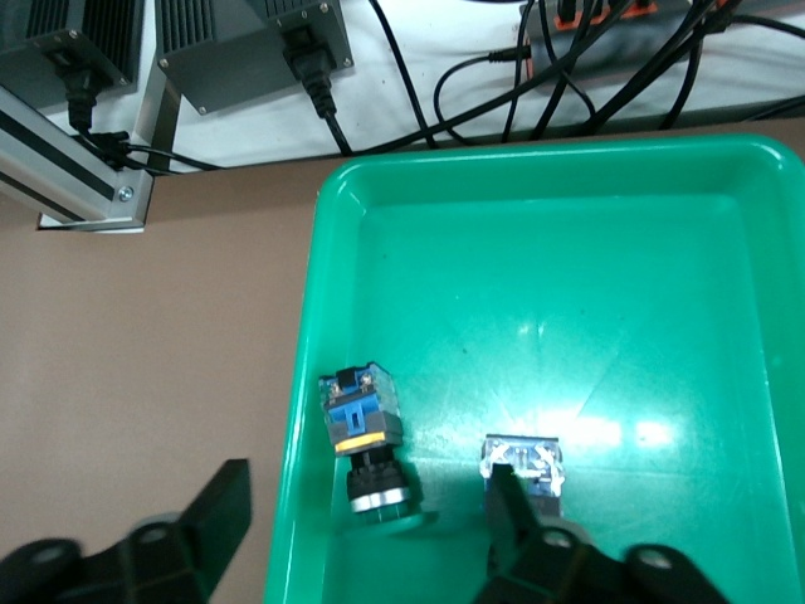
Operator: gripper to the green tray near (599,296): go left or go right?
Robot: right
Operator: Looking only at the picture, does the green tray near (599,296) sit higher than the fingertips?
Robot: yes
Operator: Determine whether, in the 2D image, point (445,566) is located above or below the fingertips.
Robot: below
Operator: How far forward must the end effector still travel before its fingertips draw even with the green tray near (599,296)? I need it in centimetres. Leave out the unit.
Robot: 10.3
